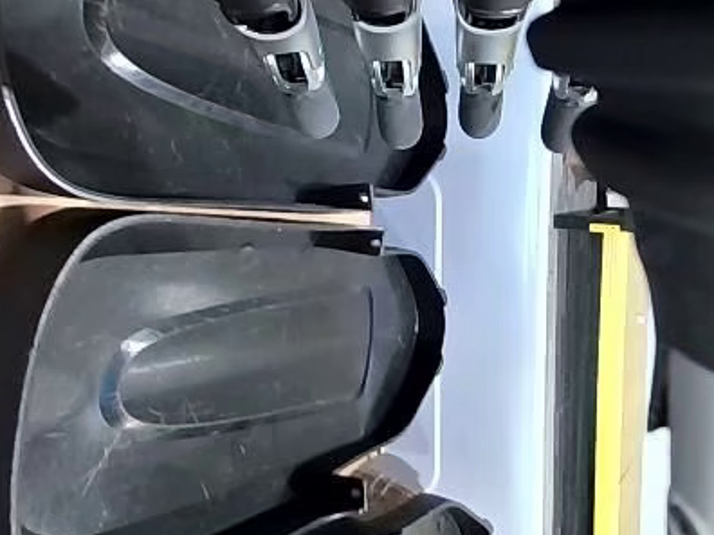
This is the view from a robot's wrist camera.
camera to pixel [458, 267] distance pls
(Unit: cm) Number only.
46.9
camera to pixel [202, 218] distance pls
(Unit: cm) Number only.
28.7
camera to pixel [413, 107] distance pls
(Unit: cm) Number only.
17.8
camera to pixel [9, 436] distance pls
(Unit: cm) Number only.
21.1
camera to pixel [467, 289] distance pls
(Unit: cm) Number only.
46.5
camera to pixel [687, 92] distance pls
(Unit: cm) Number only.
4.9
